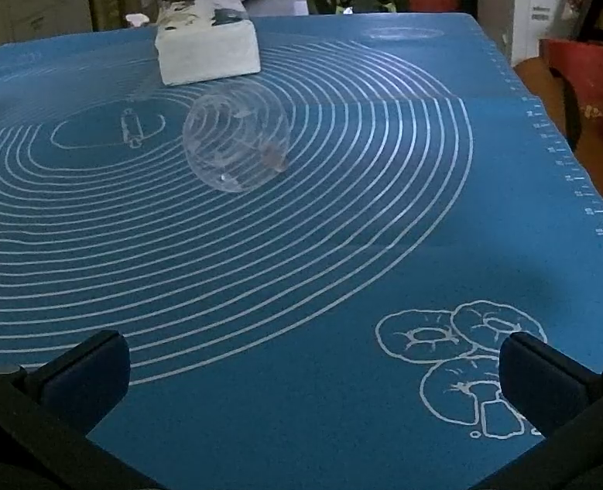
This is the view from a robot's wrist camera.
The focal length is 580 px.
How far off is the spot at pixel 344,73 from whoever took this picture?
0.488 m
At what distance from the camera does the spot at pixel 360,275 appear?
0.261 m
How far into the scene is the spot at pixel 37,354, counting from the camera?
0.230 m
Who's closer to the camera, the spot at pixel 477,330 or the spot at pixel 99,399?
The spot at pixel 99,399
